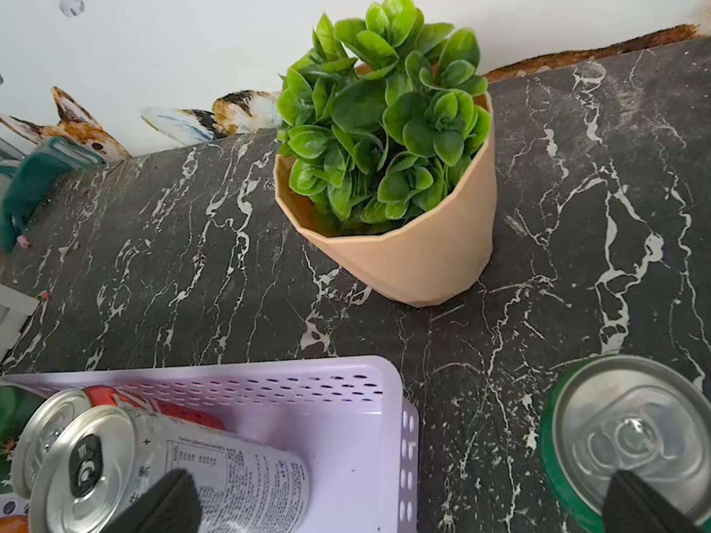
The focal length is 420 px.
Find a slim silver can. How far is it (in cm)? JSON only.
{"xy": [118, 447], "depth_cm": 18.2}
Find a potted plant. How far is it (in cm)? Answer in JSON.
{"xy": [387, 137], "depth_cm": 22.0}
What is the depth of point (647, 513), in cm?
7.9
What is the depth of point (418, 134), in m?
0.22
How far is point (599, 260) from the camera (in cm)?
29.9
